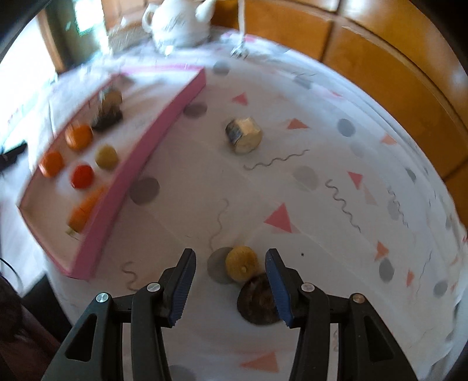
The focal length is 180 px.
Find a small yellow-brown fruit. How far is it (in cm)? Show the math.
Pixel: (242, 266)
Endpoints: (237, 246), (246, 281)
Span in the image = sqrt((246 - 237)^2 + (281 - 246)^2) = 36 px
Physical span ≈ 2.7 cm
Depth = focal length * physical span / span in the image = 180 * 2.7 / 36 = 13.5 cm
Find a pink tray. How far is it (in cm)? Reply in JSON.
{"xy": [161, 91], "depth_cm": 22.6}
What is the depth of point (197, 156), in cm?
18.3
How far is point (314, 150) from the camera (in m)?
0.200
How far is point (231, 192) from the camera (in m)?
0.170
